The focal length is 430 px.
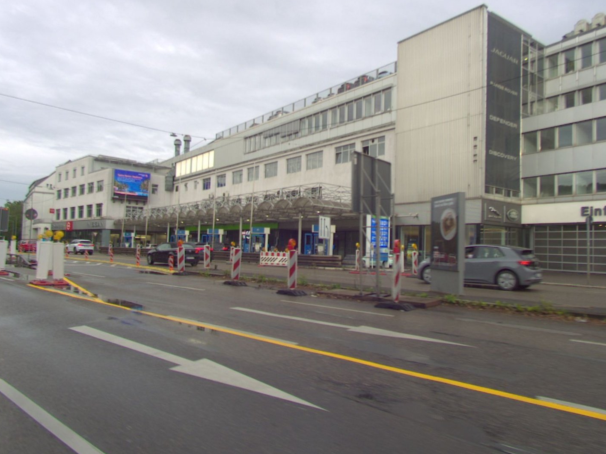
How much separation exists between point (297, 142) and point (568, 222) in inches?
1083

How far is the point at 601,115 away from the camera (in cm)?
2980

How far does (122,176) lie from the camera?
230 ft

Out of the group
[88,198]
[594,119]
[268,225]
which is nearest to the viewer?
[594,119]

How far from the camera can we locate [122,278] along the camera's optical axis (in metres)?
15.0

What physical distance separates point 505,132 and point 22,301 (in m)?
33.4

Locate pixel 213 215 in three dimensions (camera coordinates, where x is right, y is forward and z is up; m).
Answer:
(-9.27, 43.96, 1.16)

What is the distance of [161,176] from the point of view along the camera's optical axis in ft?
247

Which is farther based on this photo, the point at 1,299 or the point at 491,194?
the point at 491,194

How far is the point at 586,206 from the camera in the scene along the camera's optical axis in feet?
98.4

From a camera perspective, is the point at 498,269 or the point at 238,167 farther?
the point at 238,167

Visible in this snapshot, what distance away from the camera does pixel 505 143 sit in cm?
3286

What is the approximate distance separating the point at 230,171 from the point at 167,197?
69.7ft

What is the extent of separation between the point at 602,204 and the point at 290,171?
29973mm

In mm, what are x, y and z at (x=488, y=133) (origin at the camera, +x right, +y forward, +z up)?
(13606, 31578, 6691)

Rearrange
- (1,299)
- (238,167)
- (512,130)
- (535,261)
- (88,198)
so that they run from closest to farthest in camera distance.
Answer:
(1,299) < (535,261) < (512,130) < (238,167) < (88,198)

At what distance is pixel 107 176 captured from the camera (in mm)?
69645

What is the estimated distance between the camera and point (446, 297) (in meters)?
10.0

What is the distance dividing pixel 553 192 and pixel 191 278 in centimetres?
3290

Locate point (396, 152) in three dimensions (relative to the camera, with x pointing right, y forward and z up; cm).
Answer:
(801, 3664, 622)

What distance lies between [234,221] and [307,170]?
499 inches

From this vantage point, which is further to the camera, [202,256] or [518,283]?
[202,256]

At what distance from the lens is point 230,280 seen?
1502 cm
